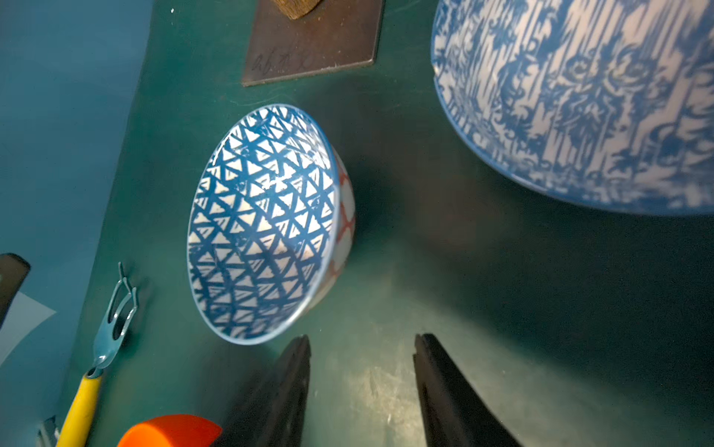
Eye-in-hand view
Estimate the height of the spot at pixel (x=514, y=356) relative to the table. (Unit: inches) 0.0
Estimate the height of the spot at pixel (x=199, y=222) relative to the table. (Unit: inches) 2.2
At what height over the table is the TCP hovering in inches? 2.2
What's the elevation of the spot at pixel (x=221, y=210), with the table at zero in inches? 1.8
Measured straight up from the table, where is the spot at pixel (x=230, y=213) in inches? 1.7
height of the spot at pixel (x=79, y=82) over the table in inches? 2.1
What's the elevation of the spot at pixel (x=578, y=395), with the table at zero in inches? 0.0
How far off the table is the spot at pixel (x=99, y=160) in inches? 0.7
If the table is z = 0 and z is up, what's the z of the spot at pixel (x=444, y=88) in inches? 1.5
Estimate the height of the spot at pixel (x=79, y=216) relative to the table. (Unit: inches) 0.9
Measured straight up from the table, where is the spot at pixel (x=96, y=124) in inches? 1.1
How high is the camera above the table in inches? 5.9
